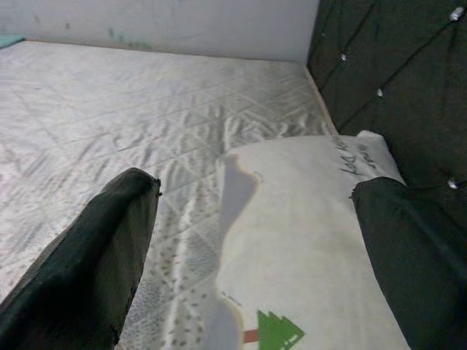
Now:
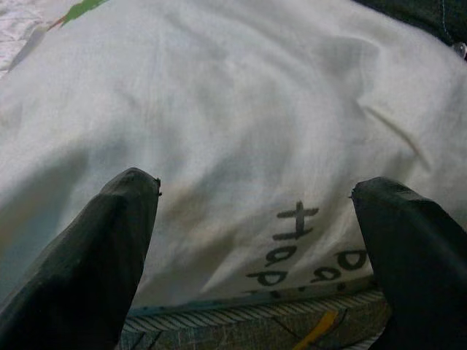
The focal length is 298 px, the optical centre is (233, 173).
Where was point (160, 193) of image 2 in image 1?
out of view
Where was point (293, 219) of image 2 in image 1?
out of view
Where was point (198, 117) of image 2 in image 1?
out of view
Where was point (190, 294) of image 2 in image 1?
out of view
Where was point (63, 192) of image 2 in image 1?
out of view
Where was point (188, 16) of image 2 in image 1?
out of view
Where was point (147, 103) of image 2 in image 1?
out of view
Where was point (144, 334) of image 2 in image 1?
out of view
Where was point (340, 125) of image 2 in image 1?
out of view
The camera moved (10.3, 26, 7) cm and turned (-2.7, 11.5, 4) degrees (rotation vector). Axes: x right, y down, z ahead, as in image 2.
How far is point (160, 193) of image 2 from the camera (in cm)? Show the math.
Match in image 1: out of view, so can't triangulate
Depth by eye ~ 13.3 cm
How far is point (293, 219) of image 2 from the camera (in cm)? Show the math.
Match in image 1: out of view, so can't triangulate
Depth by eye ~ 14.5 cm
